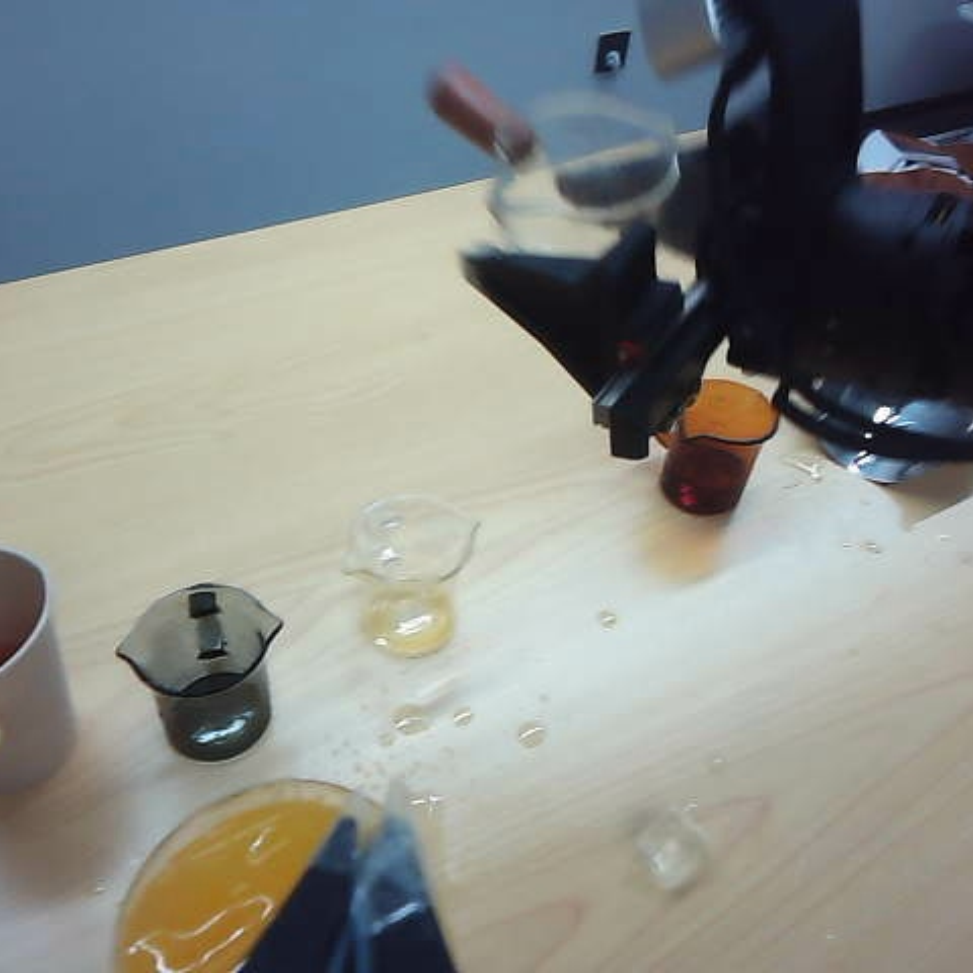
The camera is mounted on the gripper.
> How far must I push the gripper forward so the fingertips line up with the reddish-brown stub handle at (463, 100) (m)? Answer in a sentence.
The forward offset of the reddish-brown stub handle at (463, 100) from the gripper's fingertips along the gripper's axis is 0.299 m.
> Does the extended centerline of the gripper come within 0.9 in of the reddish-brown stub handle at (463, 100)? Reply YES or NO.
NO
